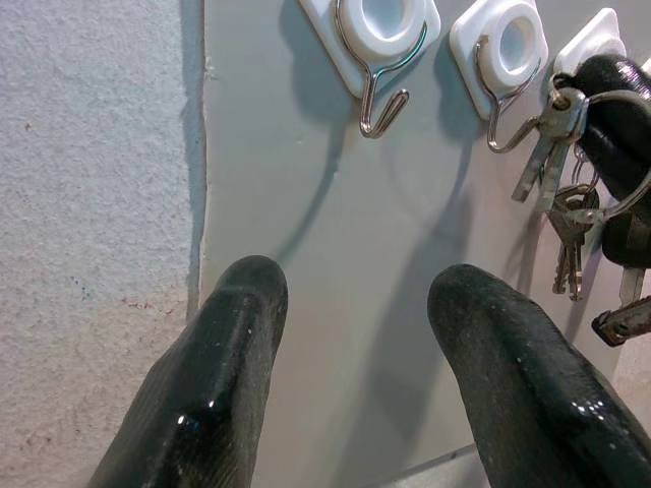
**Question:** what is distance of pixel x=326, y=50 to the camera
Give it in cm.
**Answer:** 13.1cm.

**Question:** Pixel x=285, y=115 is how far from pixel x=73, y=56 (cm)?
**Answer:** 5.8cm.

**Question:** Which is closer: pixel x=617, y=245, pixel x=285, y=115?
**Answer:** Pixel x=285, y=115.

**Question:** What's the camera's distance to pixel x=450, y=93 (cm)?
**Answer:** 15.9cm.

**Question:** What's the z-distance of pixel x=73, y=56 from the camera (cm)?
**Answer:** 10.4cm.

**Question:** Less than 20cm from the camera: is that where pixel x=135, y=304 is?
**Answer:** Yes.

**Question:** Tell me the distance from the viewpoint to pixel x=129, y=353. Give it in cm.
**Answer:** 13.1cm.

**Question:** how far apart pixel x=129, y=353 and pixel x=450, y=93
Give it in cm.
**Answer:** 14.7cm.

